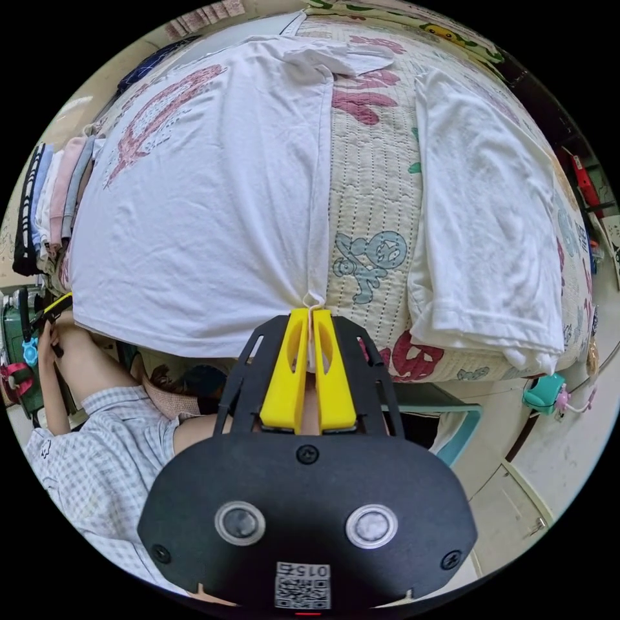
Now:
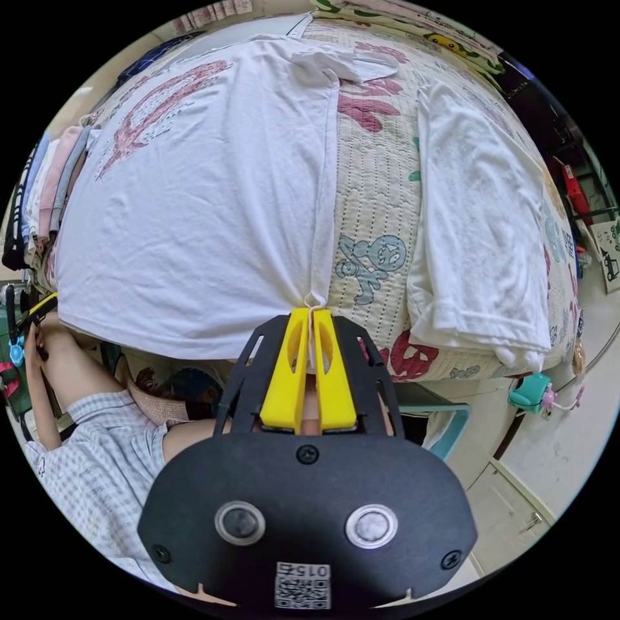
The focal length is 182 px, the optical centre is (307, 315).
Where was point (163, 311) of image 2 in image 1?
[169, 312]
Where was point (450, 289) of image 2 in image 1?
[452, 286]
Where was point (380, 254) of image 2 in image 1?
[379, 251]
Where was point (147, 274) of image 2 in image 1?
[154, 278]
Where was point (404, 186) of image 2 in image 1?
[404, 179]
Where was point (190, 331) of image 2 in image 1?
[194, 331]
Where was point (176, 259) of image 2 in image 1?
[180, 264]
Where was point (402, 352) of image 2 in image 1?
[404, 352]
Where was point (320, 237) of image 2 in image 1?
[314, 236]
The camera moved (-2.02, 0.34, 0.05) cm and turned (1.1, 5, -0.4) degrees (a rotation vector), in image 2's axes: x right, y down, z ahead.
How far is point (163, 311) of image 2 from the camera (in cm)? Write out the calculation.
In image 1: (169, 312)
Lens distortion: too large to triangulate
Estimated depth ≈ 17.7 cm
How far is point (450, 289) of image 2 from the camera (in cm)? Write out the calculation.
In image 1: (452, 286)
Lens distortion: too large to triangulate
Estimated depth ≈ 15.0 cm
